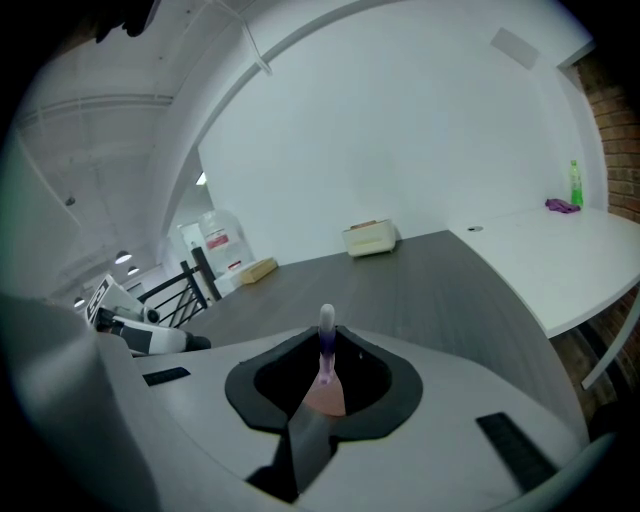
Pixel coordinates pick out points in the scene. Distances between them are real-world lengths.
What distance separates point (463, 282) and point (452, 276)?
0.116ft

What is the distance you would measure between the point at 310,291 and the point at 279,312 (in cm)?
11.9

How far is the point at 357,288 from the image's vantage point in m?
0.405

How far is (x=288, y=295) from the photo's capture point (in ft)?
1.675

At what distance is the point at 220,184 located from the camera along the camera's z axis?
3.085ft

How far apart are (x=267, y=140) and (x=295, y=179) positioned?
30.0cm

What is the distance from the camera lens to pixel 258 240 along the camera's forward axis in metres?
0.967

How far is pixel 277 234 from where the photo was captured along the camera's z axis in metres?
0.885

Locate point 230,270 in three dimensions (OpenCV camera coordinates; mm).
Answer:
(-607, 103, 868)

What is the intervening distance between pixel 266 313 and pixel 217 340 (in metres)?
0.173

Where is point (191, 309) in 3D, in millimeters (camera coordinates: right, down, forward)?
(-2758, 1135, 2399)

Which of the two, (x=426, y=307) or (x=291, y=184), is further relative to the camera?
(x=291, y=184)

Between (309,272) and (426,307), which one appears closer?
(426,307)

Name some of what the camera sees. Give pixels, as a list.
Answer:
- toothbrush (325, 323)
- cup (323, 396)

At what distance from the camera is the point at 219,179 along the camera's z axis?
926 millimetres

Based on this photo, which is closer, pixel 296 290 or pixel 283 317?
pixel 283 317

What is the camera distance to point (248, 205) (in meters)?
0.896

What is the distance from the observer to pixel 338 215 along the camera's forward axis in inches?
27.74
